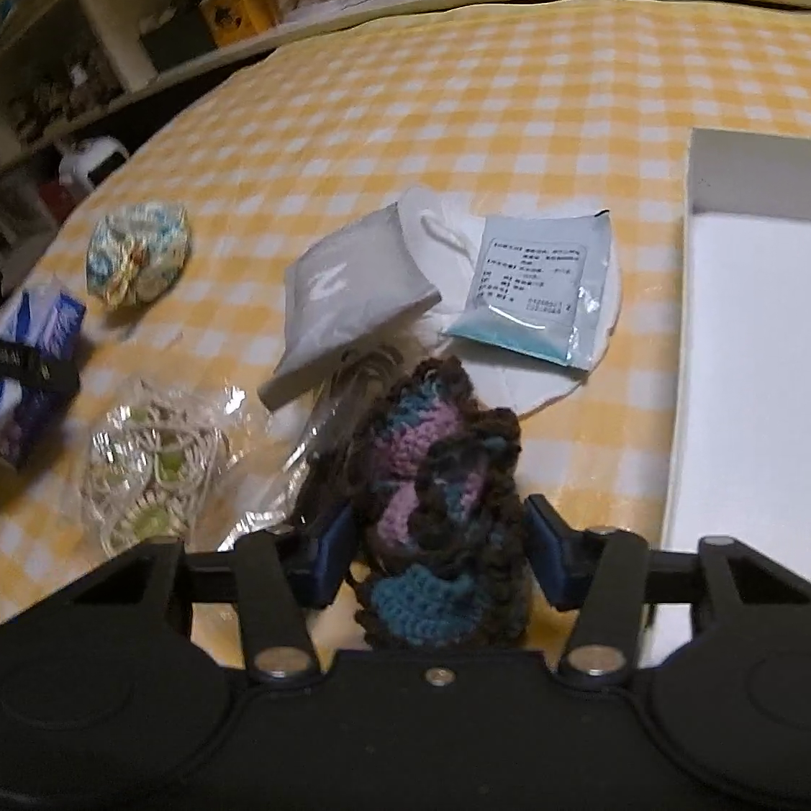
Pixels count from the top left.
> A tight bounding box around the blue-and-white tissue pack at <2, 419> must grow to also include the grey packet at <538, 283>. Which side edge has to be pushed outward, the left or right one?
Right
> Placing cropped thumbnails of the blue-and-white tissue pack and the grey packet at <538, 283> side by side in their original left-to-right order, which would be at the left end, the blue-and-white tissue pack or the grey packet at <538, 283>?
The blue-and-white tissue pack
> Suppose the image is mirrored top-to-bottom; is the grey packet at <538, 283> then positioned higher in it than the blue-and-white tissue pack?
No
